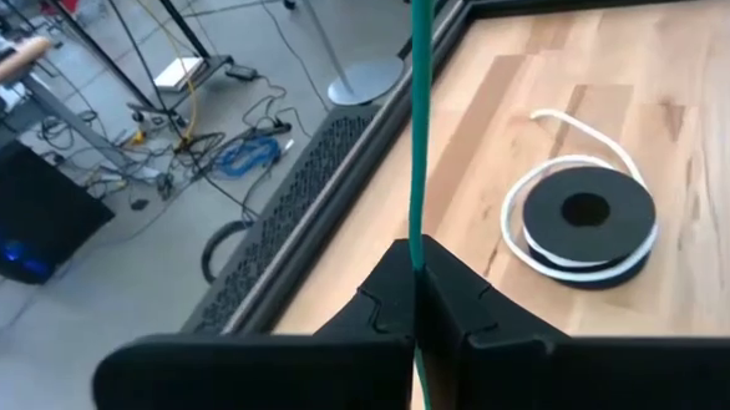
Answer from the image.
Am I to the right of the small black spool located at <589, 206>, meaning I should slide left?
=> no
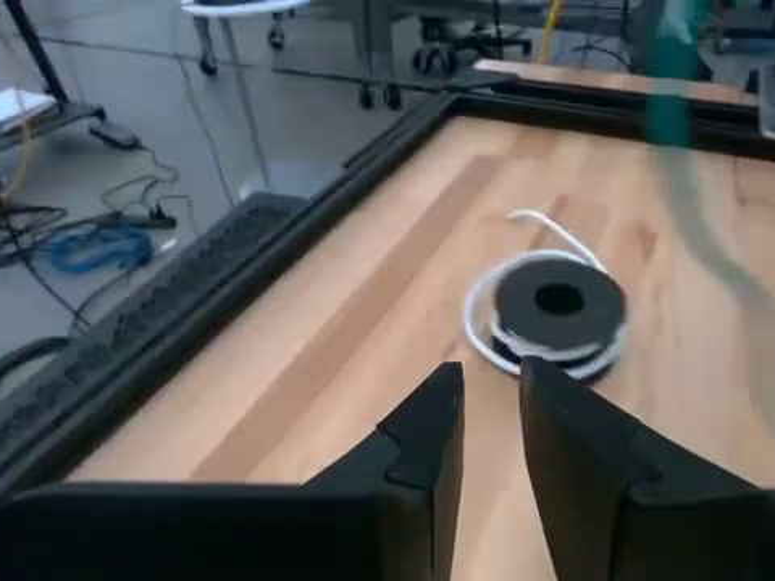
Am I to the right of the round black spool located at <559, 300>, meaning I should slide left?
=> no
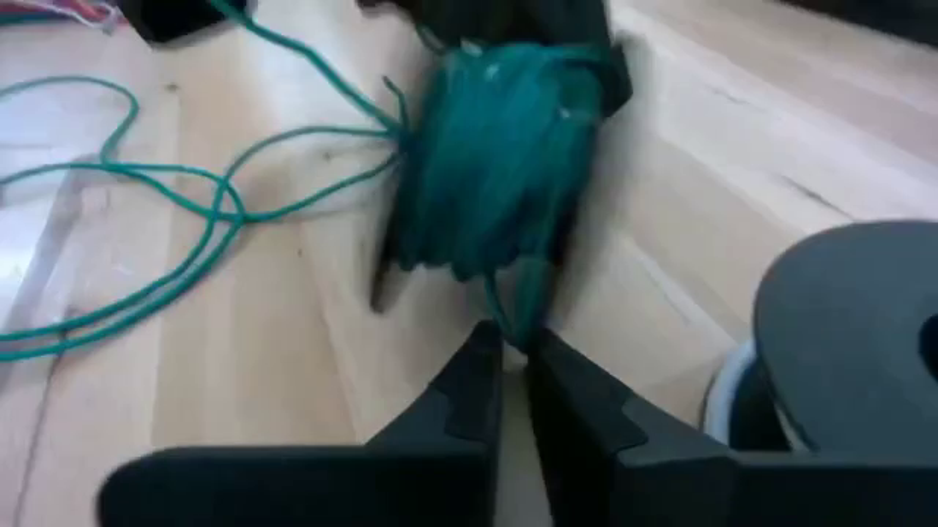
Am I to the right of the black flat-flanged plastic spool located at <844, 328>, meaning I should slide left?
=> no
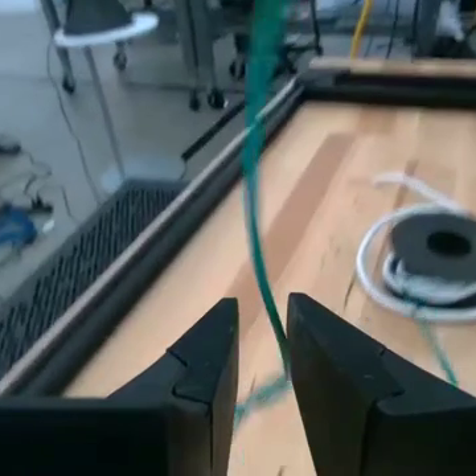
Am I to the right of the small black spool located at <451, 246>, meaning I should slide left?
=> no
